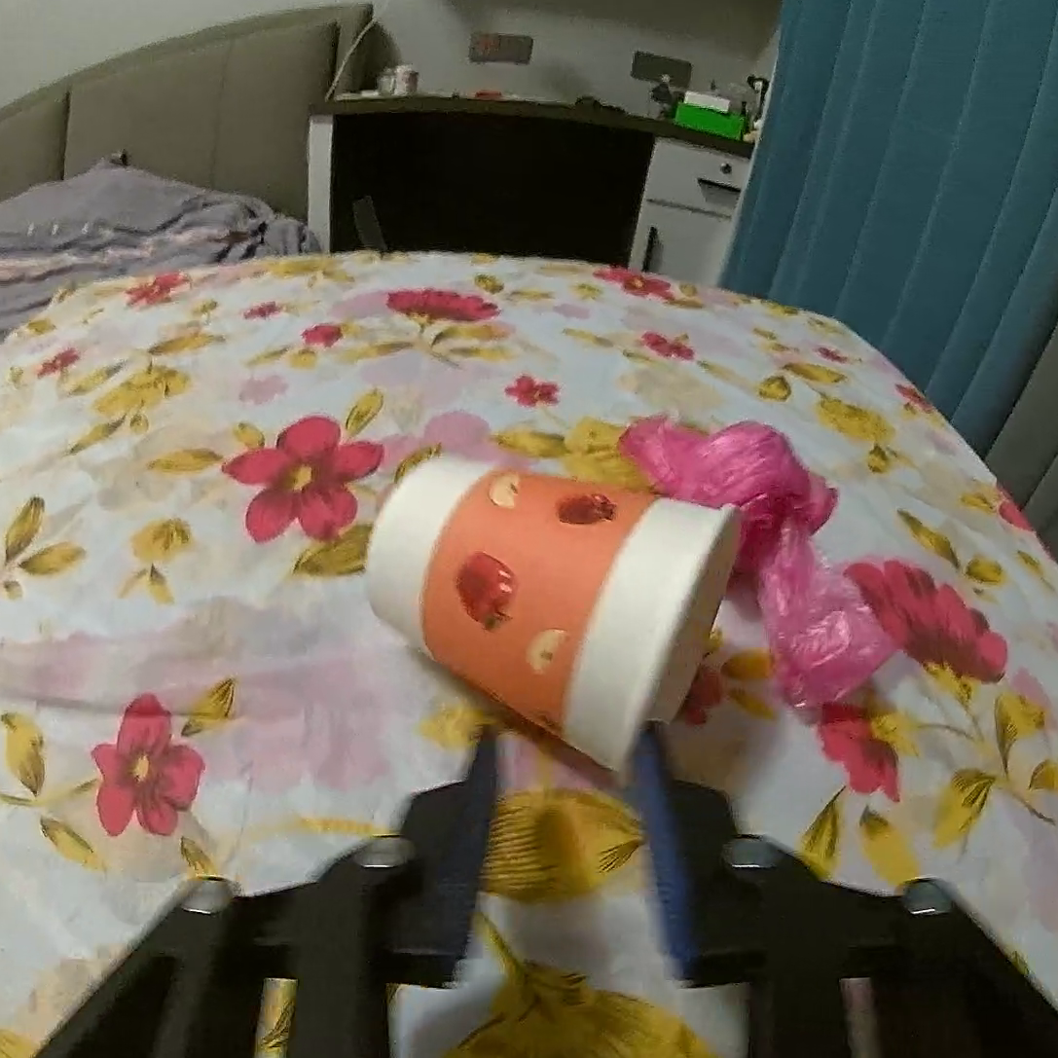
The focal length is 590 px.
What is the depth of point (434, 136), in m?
1.076
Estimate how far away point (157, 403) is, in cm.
24.6
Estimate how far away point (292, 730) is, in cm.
14.7
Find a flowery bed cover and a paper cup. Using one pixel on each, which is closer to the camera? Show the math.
Flowery bed cover: at (207, 580), depth ≈ 17.6 cm
Paper cup: at (549, 611), depth ≈ 12.2 cm
Compare the depths: 12.2 < 17.6
Closer to the camera: paper cup
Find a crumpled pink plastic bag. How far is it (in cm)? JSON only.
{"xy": [783, 562], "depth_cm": 18.4}
